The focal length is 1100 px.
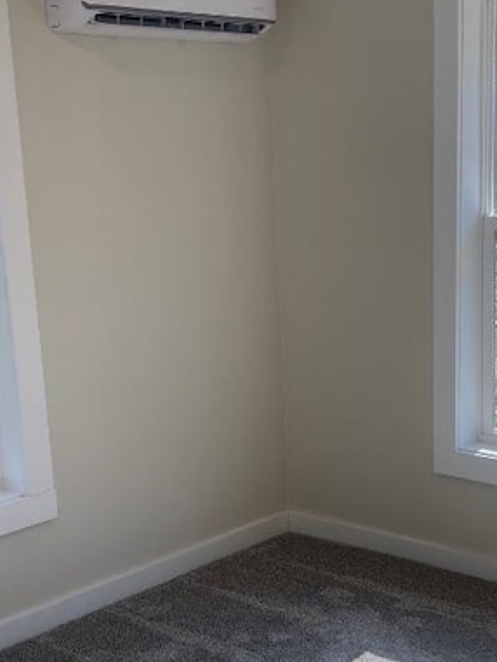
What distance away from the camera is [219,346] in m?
4.01

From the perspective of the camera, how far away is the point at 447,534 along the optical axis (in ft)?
12.6

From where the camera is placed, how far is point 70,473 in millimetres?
3567

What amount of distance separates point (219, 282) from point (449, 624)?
1.45m

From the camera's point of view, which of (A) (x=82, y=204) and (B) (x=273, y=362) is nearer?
(A) (x=82, y=204)

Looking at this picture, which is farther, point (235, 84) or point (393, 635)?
point (235, 84)

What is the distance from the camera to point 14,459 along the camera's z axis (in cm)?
347

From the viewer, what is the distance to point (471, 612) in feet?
11.4

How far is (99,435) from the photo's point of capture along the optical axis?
3647 millimetres

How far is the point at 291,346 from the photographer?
4.21 m

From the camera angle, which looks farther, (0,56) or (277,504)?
(277,504)

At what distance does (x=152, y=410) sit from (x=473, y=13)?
1.69 meters

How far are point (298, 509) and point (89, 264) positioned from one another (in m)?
1.37

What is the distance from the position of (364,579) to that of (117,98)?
1.82 m

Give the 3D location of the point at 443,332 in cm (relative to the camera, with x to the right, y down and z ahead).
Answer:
(67, 1, 371)

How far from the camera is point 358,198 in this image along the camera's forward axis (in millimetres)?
3881

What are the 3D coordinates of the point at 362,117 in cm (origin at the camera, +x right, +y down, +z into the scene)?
(40, -73, 383)

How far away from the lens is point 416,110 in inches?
145

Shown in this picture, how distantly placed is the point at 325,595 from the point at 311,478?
0.65 meters

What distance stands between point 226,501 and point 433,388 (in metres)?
0.90

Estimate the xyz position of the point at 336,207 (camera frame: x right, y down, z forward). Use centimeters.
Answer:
(32, -44, 395)
